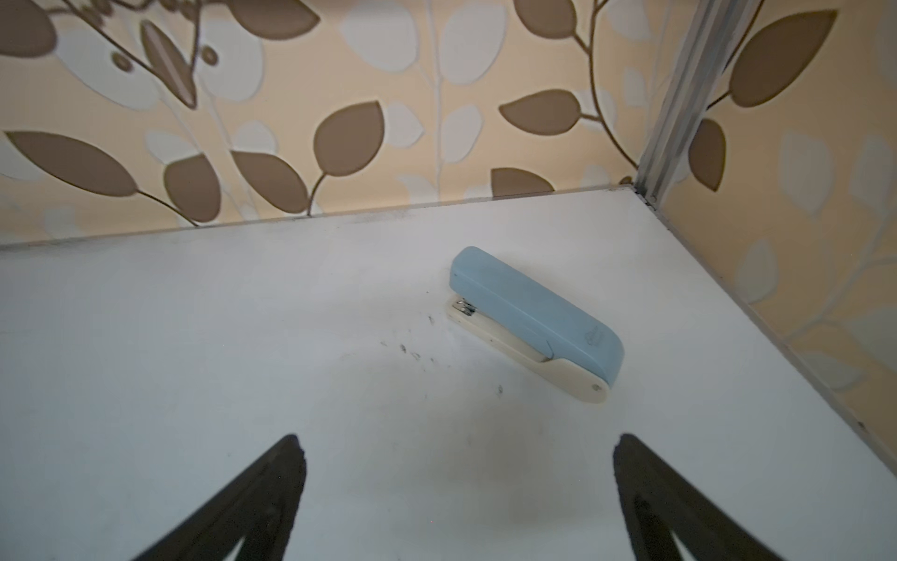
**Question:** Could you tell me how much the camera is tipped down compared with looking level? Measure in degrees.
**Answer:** 45

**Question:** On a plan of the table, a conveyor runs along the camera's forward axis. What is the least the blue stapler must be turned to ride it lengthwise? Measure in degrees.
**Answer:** 47

